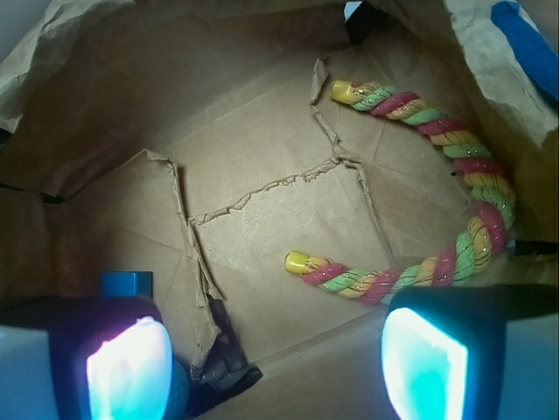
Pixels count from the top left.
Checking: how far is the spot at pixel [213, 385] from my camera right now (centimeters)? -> 17.0 cm
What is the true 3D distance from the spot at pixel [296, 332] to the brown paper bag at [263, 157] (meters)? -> 0.113 m
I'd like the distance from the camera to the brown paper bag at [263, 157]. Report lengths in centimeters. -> 19.7 cm
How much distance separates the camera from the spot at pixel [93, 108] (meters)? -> 0.180 m
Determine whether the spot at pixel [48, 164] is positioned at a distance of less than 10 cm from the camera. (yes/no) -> no
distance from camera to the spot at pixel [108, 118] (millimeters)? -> 195 mm
